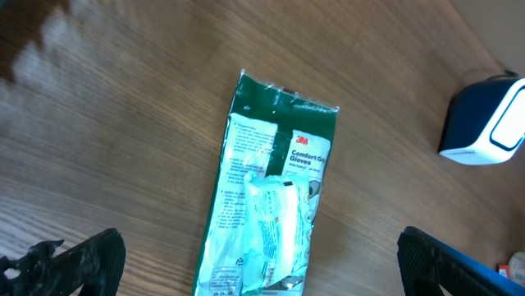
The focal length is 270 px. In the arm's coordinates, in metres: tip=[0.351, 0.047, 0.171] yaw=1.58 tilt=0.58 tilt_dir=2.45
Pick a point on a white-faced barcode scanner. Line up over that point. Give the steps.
White-faced barcode scanner: at (484, 130)
Where the gripper would land: (188, 178)
Offset right in the picture ~ 0.378 m
Offset up in the picture ~ 0.057 m
Picture right, in the arm's axes = (cos(yaw), sin(yaw)) = (cos(1.58), sin(1.58)) = (-0.009, 1.000)
Picture up, in the arm's axes = (-sin(yaw), cos(yaw)) = (-1.000, -0.009)
Move = offset right * picture right + offset up * picture up = 0.378 * (-0.009, 1.000) + 0.057 * (-1.000, -0.009) = (-0.060, 0.377) m
Goal = tip + move = (0.351, 0.047) + (-0.060, 0.377) = (0.291, 0.424) m
Distance to move = sqrt((-0.060)**2 + 0.377**2) = 0.382 m
Lined up already (within 0.02 m)? 0.382 >= 0.02, so no
